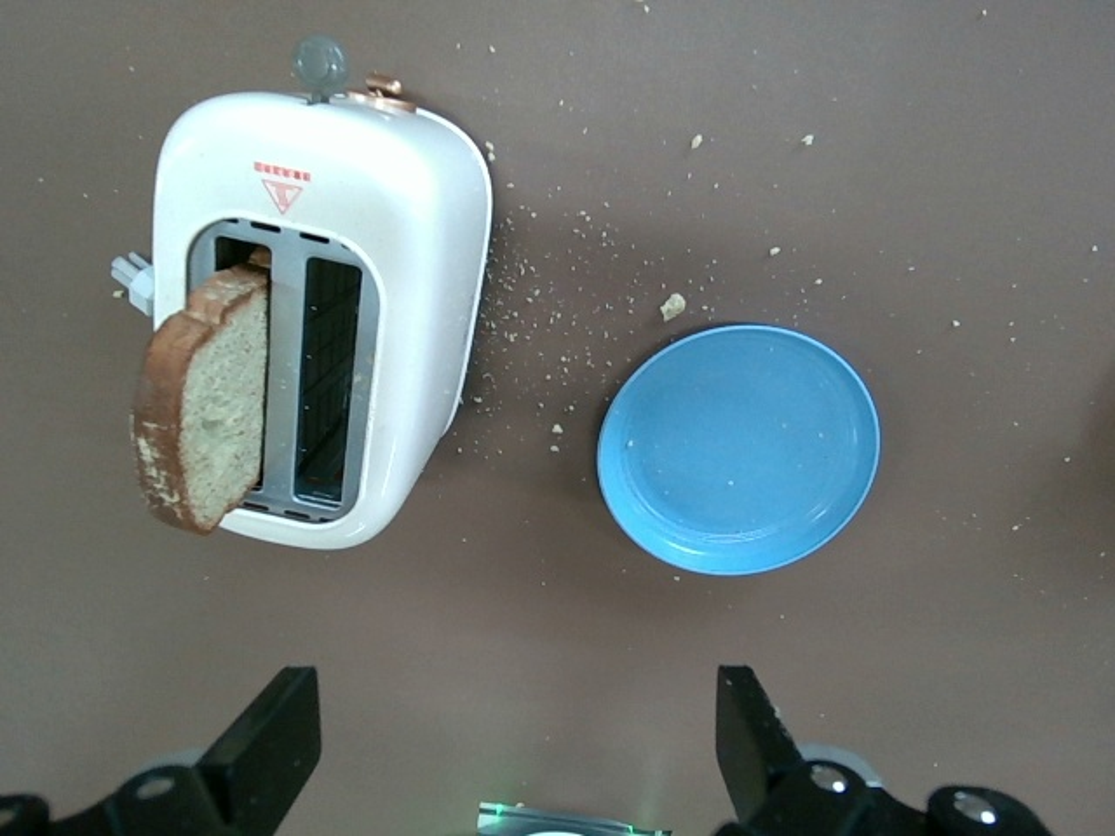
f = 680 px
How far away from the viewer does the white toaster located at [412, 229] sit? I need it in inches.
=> 11.5 inches.
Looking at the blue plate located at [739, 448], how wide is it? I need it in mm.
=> 199 millimeters.
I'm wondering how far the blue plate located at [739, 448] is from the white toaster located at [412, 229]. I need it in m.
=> 0.300 meters.
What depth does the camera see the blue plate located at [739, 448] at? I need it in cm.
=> 49.6 centimeters.
